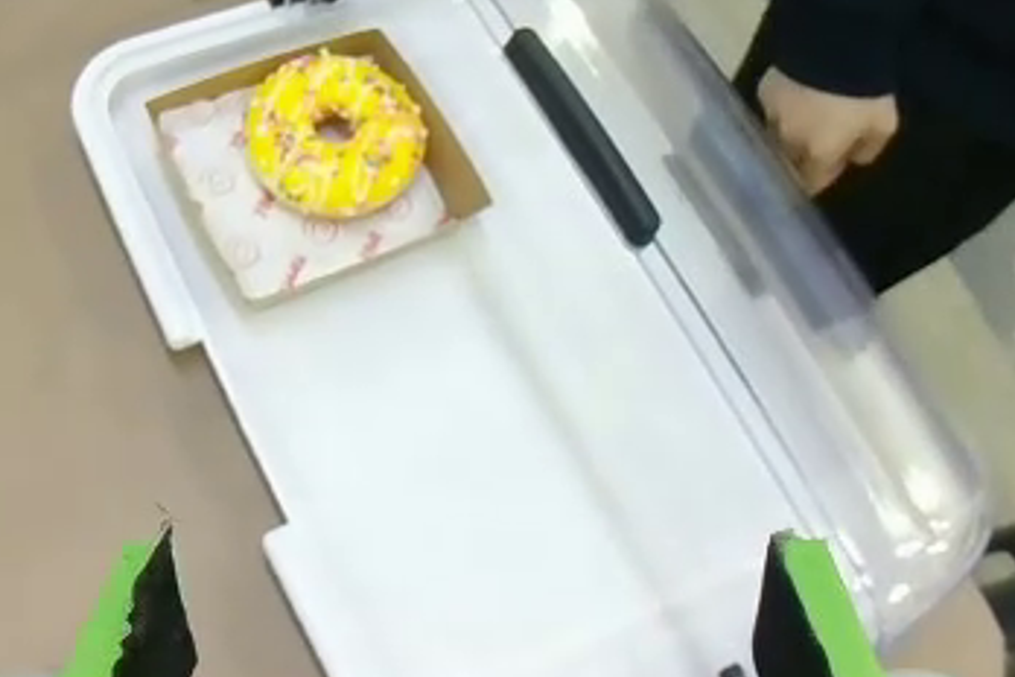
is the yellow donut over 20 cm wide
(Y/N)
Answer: N
